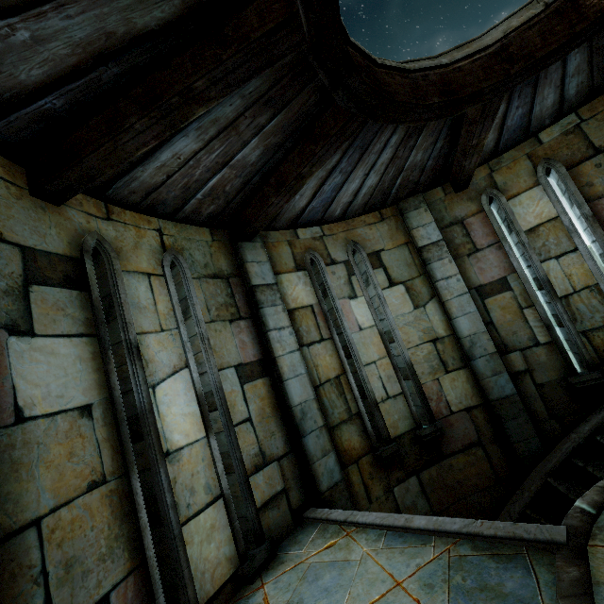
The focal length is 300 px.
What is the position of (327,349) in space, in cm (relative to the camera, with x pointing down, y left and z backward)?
(79, -43, -499)

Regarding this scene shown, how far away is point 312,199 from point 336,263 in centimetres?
134

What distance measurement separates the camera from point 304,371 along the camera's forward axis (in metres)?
4.48

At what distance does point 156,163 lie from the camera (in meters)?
3.05

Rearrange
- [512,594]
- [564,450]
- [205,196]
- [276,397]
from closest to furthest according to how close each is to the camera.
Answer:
[512,594]
[205,196]
[276,397]
[564,450]

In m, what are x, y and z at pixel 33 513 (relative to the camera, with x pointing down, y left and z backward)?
(1.25, 1.58, -1.78)

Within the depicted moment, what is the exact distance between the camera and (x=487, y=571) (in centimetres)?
214

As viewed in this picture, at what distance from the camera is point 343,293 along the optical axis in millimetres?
5473

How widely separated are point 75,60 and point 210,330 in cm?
272

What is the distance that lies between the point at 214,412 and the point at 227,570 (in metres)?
1.45

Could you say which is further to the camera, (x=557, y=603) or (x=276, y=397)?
(x=276, y=397)

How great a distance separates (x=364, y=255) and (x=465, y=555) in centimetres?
445

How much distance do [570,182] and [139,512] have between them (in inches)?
285

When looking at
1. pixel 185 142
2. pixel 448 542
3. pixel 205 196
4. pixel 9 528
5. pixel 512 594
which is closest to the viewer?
pixel 9 528

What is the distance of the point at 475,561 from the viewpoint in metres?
2.27

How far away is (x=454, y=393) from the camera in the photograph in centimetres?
529

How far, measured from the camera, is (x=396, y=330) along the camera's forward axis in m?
5.45

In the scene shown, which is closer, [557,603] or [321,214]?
[557,603]

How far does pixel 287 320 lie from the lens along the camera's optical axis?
4641mm

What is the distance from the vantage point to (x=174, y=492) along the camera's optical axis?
2.73 m

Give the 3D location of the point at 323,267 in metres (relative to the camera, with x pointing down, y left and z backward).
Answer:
(-0.62, -0.38, -5.45)

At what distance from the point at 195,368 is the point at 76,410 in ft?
4.11

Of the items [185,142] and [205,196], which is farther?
[205,196]
